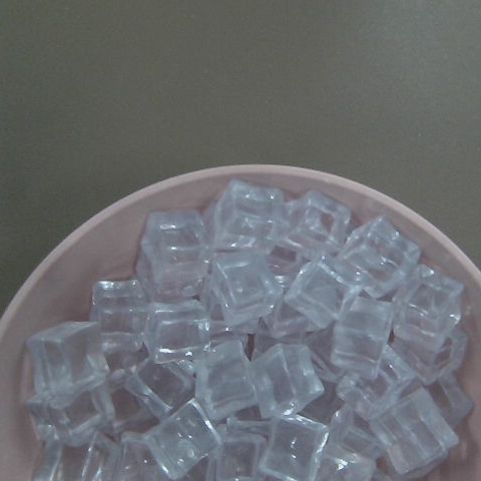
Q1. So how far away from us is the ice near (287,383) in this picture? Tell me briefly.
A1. The ice near (287,383) has a depth from the camera of 19.7 centimetres.

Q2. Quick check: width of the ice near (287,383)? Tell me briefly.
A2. The breadth of the ice near (287,383) is about 2.5 centimetres.

